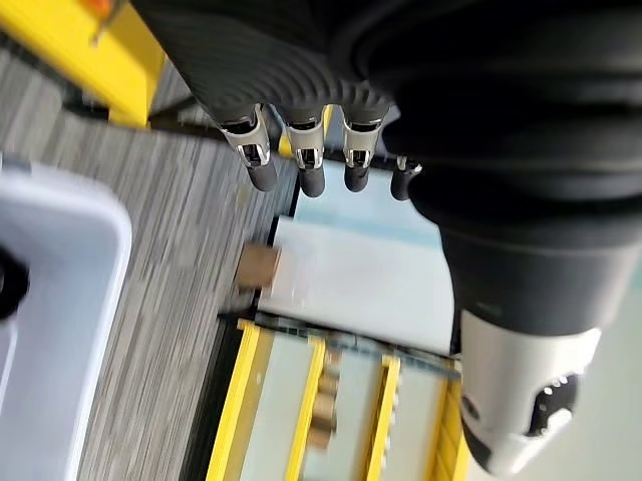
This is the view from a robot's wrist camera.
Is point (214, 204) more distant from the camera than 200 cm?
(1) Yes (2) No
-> 2
